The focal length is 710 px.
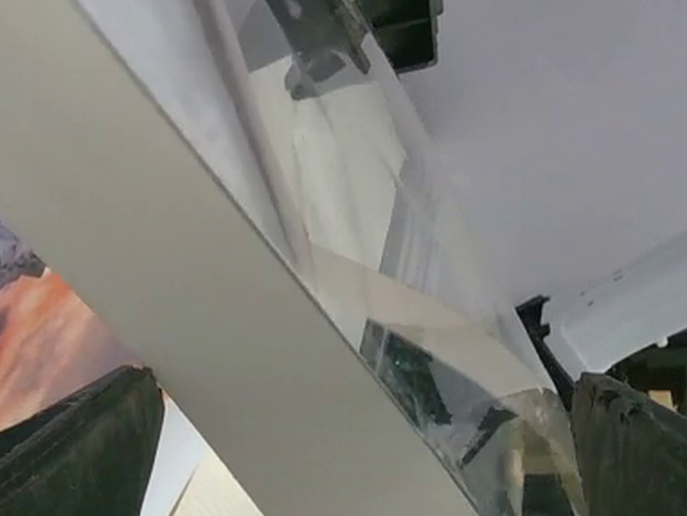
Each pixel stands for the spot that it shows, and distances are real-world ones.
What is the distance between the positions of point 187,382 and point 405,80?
2.164ft

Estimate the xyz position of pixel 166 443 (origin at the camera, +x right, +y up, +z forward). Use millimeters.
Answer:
(-79, -83, 314)

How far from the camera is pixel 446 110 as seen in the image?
771 mm

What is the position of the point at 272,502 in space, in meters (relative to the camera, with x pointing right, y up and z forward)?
(-0.014, -0.050, 0.141)

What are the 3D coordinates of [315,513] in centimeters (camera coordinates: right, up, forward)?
(-0.6, -5.2, 14.1)

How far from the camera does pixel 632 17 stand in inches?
26.00

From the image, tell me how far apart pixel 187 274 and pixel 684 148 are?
740 millimetres

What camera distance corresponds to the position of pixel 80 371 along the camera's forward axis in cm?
27.3

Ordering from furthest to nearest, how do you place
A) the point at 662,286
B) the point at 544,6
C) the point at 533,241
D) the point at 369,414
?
the point at 533,241 > the point at 544,6 > the point at 662,286 > the point at 369,414

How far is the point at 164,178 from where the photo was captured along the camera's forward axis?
0.12 m

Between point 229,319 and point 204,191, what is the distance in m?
0.02

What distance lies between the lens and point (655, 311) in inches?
18.52

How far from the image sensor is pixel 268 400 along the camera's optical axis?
0.14 meters

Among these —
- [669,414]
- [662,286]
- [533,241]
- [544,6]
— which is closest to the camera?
[669,414]

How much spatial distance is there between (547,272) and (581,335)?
0.42 meters

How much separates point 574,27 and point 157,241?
25.39 inches

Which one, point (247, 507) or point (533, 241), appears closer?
point (247, 507)

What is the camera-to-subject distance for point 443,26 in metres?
0.70

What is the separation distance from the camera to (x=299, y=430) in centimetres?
13.7

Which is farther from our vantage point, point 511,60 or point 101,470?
point 511,60

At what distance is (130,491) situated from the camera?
5.10 inches

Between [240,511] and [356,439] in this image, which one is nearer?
[356,439]

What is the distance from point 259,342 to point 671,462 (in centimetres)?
7.4
